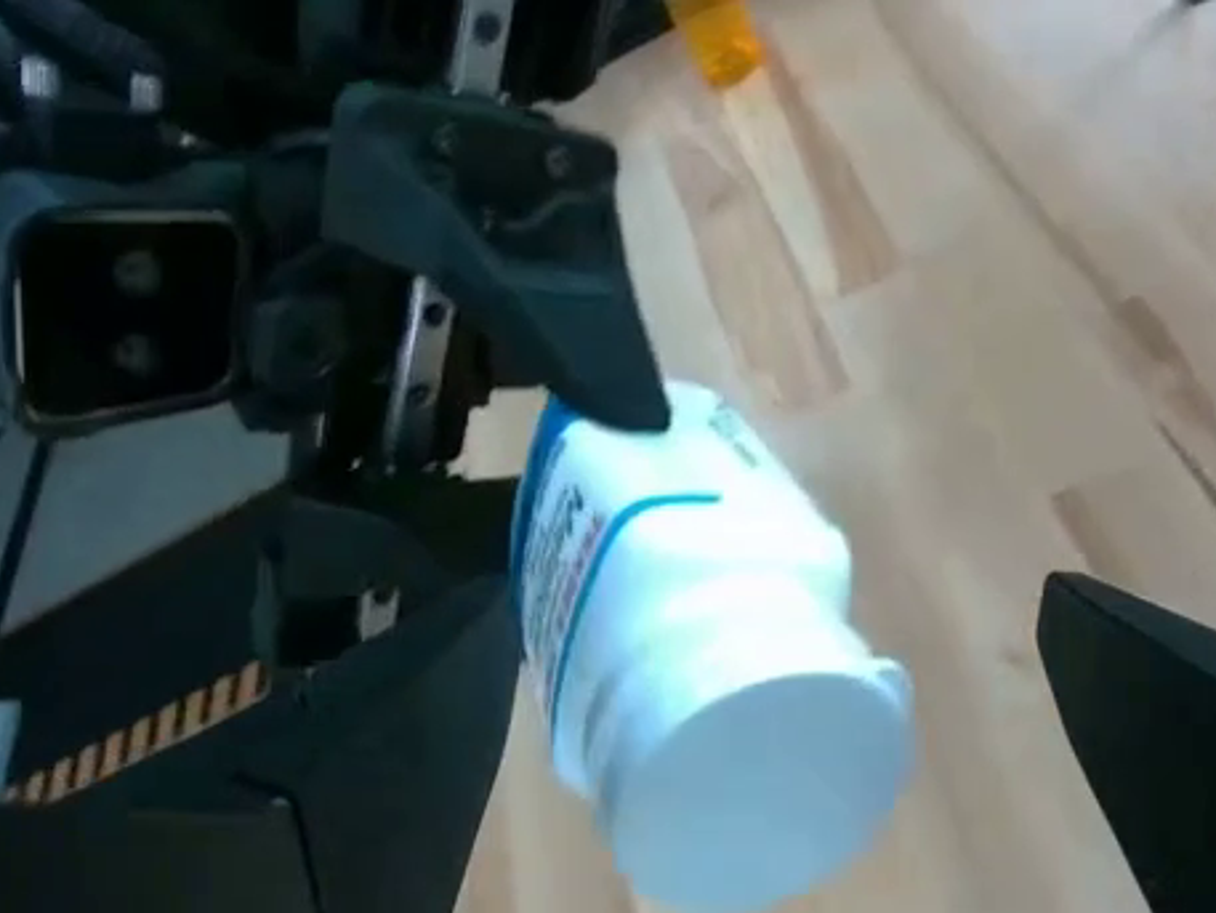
1. How far into the scene is the white bottle, counting from the camera? A rough figure will do.
Around 0.10 metres
2. What's the white bottle's width? A rough figure will do.
Around 0.05 metres
3. Work out how long the white bottle is. A rough figure will do.
Around 0.08 metres
